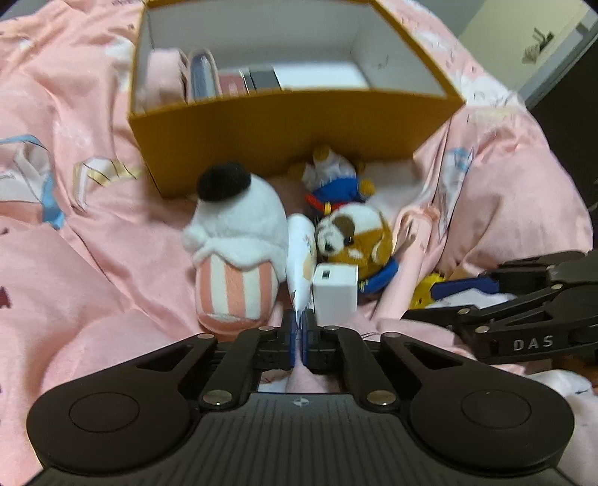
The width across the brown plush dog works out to 2.6 inches.
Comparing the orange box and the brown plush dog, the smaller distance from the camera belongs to the orange box.
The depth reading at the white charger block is 8.0 inches.
